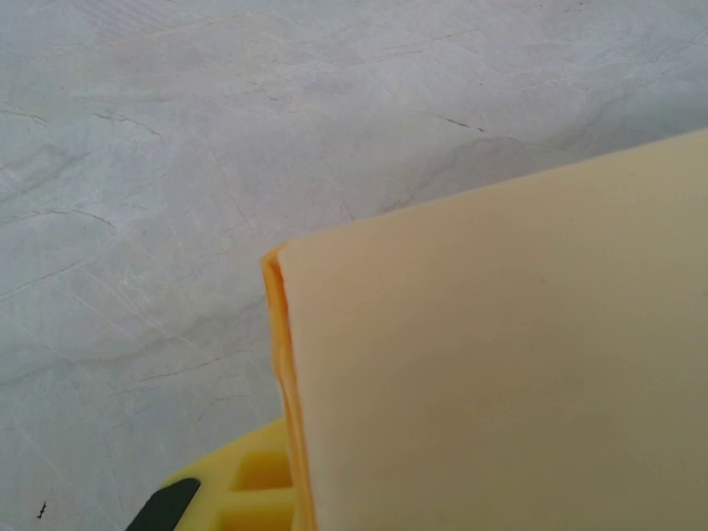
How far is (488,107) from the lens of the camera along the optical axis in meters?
0.186

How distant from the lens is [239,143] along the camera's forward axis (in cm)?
20.6

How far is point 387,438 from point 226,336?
125 mm

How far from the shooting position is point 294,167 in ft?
0.631

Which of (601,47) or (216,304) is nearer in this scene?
(216,304)

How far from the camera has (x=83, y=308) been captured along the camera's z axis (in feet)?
0.590

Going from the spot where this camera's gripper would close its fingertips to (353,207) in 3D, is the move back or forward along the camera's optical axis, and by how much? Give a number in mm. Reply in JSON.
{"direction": "forward", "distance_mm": 83}

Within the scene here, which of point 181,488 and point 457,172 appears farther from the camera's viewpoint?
point 457,172

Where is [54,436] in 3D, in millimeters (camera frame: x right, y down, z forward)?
(-106, 61, 155)

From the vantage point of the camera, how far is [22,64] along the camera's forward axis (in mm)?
281

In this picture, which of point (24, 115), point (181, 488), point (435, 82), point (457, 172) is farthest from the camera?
point (24, 115)

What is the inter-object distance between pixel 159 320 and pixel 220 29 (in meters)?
0.182

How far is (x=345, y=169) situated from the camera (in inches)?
7.32

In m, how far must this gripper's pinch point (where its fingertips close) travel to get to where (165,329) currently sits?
0.104

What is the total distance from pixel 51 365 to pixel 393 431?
175mm

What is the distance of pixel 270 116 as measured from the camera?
210mm

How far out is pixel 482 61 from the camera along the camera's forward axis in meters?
0.200

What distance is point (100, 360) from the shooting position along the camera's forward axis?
0.166 meters

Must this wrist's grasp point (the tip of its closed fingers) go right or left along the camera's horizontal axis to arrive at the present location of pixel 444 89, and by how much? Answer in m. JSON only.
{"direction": "right", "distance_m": 0.043}

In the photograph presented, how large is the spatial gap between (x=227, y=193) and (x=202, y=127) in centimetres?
4.8

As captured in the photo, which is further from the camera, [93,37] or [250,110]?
[93,37]

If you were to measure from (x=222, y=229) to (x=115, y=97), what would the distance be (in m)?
0.127

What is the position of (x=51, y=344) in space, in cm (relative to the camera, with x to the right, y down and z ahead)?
(-12.0, 3.1, 17.4)

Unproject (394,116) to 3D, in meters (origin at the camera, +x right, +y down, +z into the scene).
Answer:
(0.021, -0.067, 0.195)

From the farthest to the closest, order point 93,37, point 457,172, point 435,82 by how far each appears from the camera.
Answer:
point 93,37 → point 435,82 → point 457,172

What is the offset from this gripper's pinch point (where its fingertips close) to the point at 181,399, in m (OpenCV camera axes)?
(-0.059, 0.012, 0.060)

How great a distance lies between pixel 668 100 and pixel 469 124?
0.251ft
